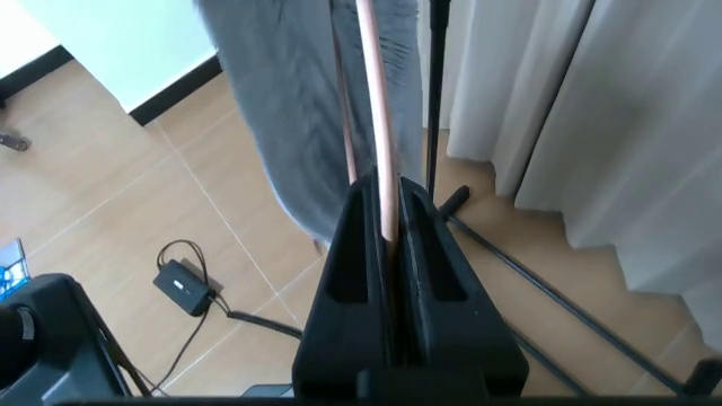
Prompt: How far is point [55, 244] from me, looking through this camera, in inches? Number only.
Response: 58.3

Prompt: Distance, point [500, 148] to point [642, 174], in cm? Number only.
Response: 35.2

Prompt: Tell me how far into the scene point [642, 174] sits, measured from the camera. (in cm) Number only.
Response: 75.3

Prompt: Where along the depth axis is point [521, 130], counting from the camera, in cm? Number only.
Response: 89.2

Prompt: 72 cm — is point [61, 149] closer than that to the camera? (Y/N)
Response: N

